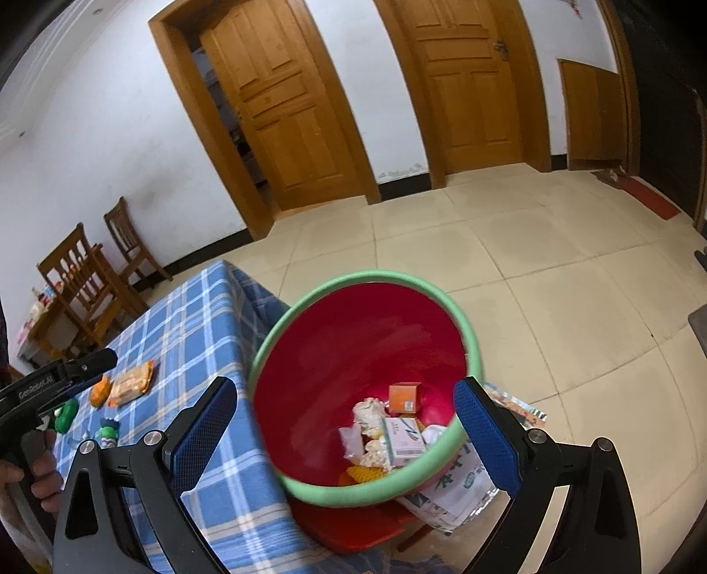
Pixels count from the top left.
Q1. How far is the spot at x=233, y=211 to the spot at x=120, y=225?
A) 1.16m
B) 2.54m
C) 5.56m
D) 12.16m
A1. A) 1.16m

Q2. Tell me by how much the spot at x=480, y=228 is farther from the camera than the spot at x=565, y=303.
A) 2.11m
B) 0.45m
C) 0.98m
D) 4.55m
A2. B) 0.45m

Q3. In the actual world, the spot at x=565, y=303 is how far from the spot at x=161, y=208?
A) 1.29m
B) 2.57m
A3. B) 2.57m

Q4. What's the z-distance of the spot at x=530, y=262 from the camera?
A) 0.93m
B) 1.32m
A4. A) 0.93m

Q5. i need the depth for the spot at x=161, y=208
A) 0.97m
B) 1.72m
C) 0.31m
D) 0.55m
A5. B) 1.72m

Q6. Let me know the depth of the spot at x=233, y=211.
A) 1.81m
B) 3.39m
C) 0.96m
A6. A) 1.81m

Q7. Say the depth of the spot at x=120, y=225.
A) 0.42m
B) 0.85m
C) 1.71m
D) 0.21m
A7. C) 1.71m

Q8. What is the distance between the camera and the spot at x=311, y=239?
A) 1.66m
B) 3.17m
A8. A) 1.66m

